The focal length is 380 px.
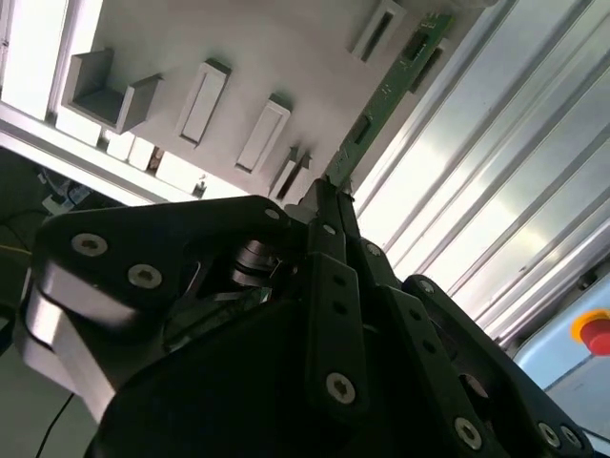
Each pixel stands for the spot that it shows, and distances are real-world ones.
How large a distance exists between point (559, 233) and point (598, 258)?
4.6 cm

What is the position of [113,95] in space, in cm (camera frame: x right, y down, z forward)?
(-12.9, -8.9, 25.6)

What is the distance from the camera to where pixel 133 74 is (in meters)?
0.254

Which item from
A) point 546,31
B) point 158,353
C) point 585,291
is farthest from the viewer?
point 585,291

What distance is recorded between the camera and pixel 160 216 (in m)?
0.092

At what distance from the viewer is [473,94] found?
0.259 metres

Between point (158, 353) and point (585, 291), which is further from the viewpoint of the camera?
point (585, 291)

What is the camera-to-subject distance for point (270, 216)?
117 mm

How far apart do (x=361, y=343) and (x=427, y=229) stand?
0.830 ft

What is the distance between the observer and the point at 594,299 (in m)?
0.302

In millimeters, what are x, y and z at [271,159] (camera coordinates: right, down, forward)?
(-24, -48, 278)

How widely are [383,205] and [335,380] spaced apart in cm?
24.9

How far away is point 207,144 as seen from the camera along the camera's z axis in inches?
10.83

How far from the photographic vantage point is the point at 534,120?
0.266 meters

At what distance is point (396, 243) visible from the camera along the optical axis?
1.057 ft

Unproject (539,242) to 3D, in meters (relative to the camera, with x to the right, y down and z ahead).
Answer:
(0.199, 0.014, 0.315)

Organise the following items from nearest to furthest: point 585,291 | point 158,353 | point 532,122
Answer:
point 158,353 < point 532,122 < point 585,291

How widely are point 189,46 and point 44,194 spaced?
1.257 m

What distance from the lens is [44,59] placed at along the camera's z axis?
0.259 m

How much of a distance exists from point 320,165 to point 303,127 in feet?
0.101

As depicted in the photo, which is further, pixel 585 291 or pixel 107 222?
pixel 585 291

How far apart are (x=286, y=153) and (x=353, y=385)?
225mm

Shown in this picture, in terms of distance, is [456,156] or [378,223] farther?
[378,223]
